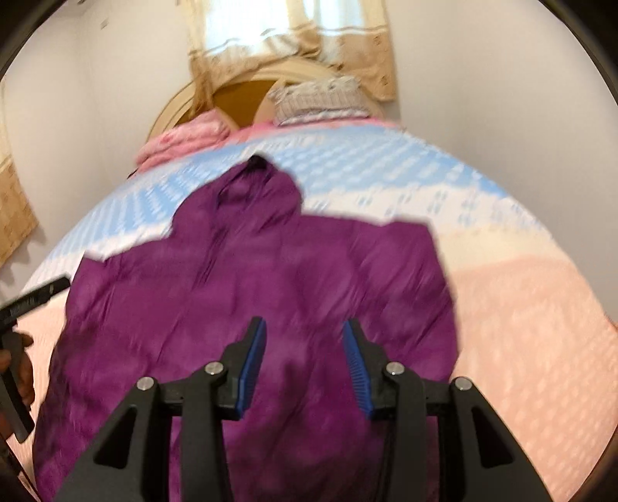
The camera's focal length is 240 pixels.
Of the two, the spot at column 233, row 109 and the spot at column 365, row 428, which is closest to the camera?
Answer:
Of the spot at column 233, row 109 and the spot at column 365, row 428, the one in front from the camera's view is the spot at column 365, row 428.
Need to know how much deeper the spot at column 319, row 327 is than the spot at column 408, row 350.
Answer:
The front-to-back separation from the spot at column 408, row 350 back to the spot at column 319, row 327 is 3.2cm.
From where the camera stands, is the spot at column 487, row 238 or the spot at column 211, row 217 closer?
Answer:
Out of the spot at column 487, row 238 and the spot at column 211, row 217, closest to the camera is the spot at column 487, row 238.
